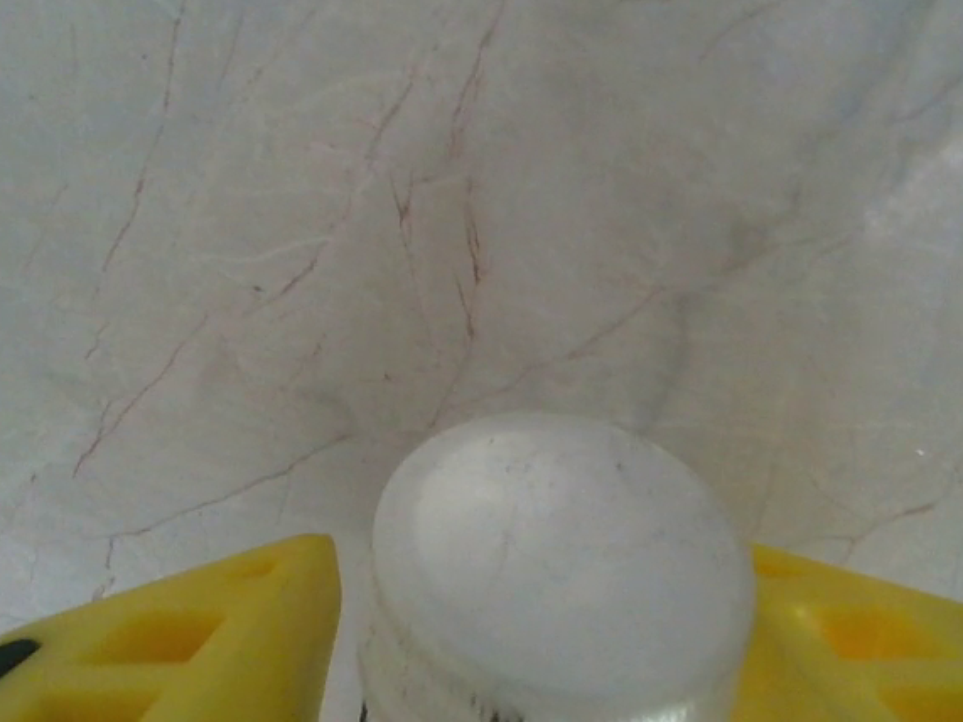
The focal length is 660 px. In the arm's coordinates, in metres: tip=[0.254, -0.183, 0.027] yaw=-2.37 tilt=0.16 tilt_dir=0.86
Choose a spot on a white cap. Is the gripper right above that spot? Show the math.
White cap: at (557, 537)
Where the gripper would land: (521, 510)
Offset right in the image ≈ 0.007 m
Offset up in the image ≈ 0.018 m, after correcting for the viewing angle (in raw pixels, the point is below the landing spot)
Image right, in the arm's axes = (cos(yaw), sin(yaw)) = (cos(-2.37), sin(-2.37)) = (-0.717, -0.697)
Image up, in the arm's axes = (-sin(yaw), cos(yaw)) = (0.697, -0.717)
Move = offset right × image right + offset up × image up = 0.007 × (-0.717, -0.697) + 0.018 × (0.697, -0.717) = (0.008, -0.018) m
Goal = tip + move = (0.254, -0.183) + (0.008, -0.018) = (0.262, -0.201) m
Distance to move = √(0.008² + (-0.018)²) = 0.01970 m
Lined up (within 0.02 m)? 0.01970 < 0.02, so yes
